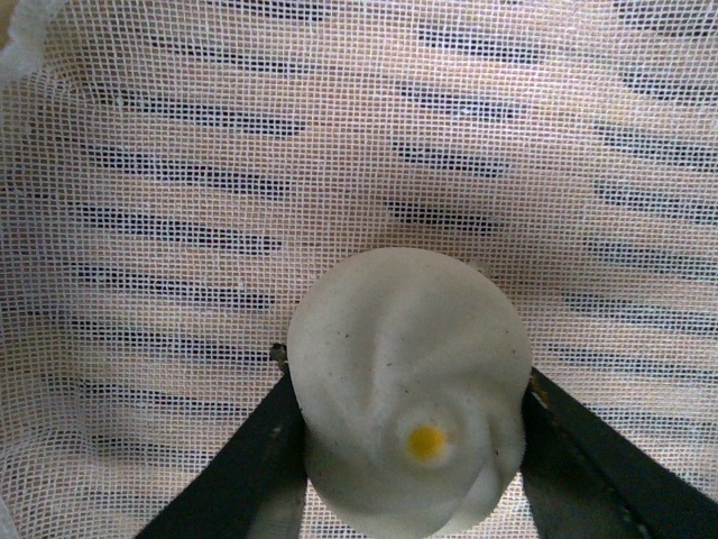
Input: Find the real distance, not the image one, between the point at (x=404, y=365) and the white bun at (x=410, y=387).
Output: About 0.4 centimetres
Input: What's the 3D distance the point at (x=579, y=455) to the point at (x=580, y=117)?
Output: About 7.9 centimetres
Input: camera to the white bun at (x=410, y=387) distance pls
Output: About 7.3 centimetres
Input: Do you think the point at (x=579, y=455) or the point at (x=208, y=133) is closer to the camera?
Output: The point at (x=579, y=455)
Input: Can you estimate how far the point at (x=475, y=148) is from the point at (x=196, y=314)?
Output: About 7.7 centimetres
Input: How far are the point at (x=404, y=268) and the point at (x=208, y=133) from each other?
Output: About 5.6 centimetres
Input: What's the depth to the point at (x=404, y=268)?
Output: About 8.3 centimetres
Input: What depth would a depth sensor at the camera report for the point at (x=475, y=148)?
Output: About 10.6 centimetres
